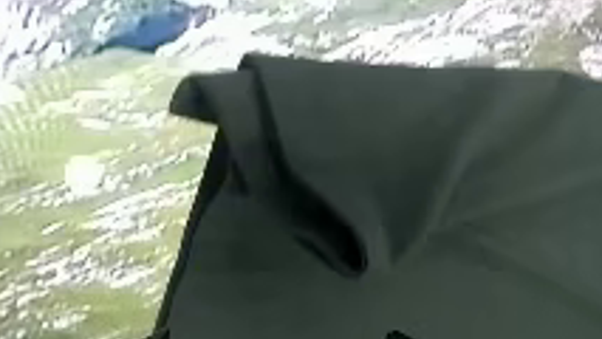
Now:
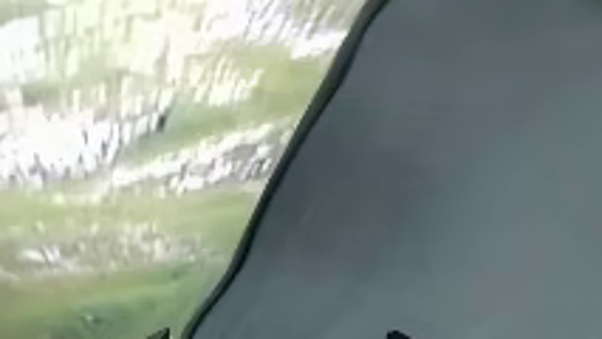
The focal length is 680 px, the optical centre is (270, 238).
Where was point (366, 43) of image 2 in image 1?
[174, 307]
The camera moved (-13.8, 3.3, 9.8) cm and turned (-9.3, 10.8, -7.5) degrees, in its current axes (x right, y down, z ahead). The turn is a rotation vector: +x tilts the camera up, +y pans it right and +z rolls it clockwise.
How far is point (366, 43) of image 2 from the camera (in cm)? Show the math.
In image 1: (174, 307)
Lens distortion: small
Without the rotation = (174, 307) rotated by (9.3, -10.8, 7.5) degrees = (37, 175)
Parallax in x = 37 - 366 = -329 px
Pixels from centre = 37 - 270 = -233 px
Depth = (focal length · move right - pixels from centre · move ahead) / parallax = (680 · (-13.8) - (-233) · 9.8) / (-329) = (-9384 - (-2283.4)) / (-329) = -7100.6 / (-329) = 21.6 cm
